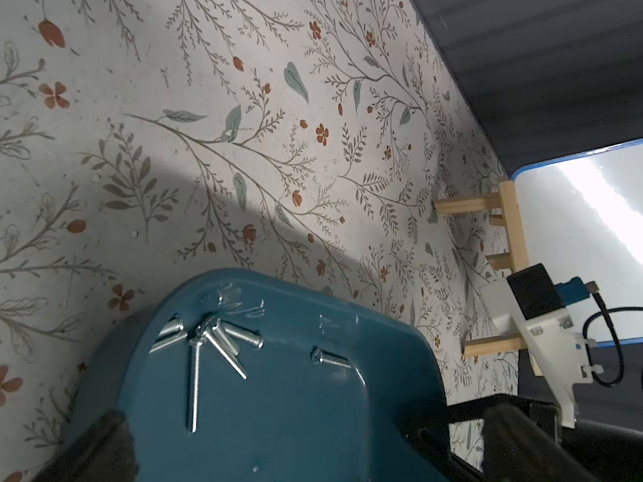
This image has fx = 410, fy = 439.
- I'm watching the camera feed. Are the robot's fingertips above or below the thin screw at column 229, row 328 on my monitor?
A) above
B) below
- B
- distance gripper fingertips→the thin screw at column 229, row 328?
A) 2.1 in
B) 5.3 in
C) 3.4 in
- B
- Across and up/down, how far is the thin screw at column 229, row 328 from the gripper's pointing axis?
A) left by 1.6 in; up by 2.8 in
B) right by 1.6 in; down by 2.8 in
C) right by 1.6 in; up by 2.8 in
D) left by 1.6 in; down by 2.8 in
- D
